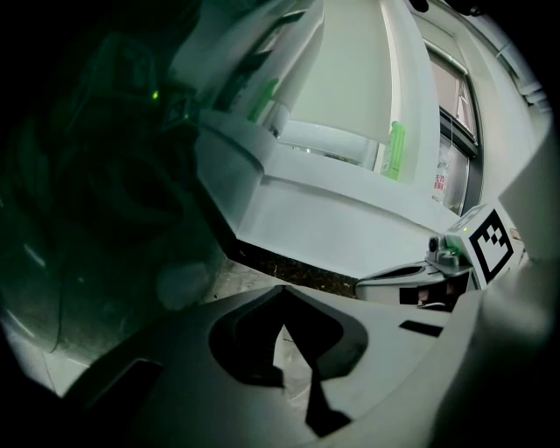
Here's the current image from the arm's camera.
what depth is pixel (346, 165) at
Options: 0.163 m | 0.332 m

0.332 m

Find the distance between pixel (337, 182) and the camera.
Options: 0.069 m | 0.347 m | 0.203 m | 0.118 m

0.347 m

Estimate, in the real 3D scene, the distance from pixel (400, 222) to pixel (346, 165).
Options: 0.123 m | 0.491 m | 0.246 m | 0.978 m

0.246 m

